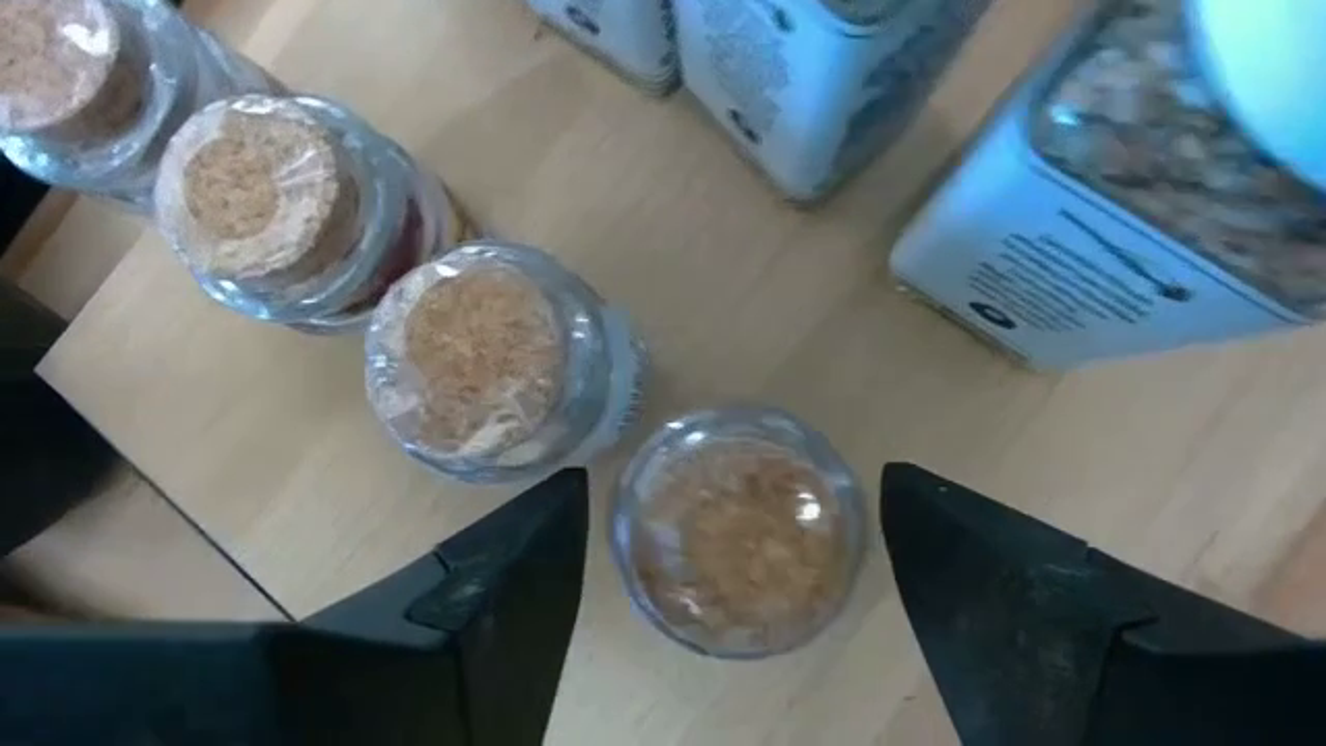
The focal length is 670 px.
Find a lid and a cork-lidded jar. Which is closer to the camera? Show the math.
Lid: at (1258, 38), depth ≈ 5.6 cm
Cork-lidded jar: at (301, 210), depth ≈ 10.2 cm
Depths: 5.6 < 10.2
Closer: lid
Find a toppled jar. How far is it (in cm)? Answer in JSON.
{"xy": [504, 359], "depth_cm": 9.8}
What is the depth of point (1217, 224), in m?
0.073
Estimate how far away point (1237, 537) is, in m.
0.183
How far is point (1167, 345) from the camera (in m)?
0.105
